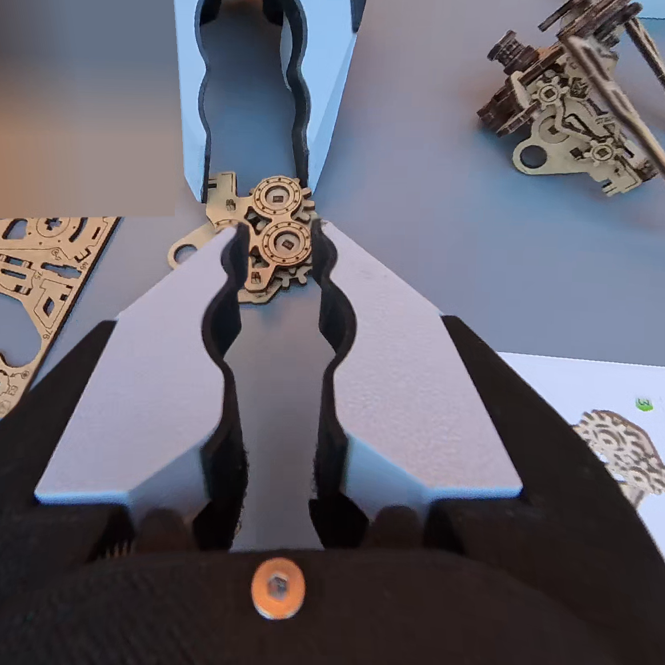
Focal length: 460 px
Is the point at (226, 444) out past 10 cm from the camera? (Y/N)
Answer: N
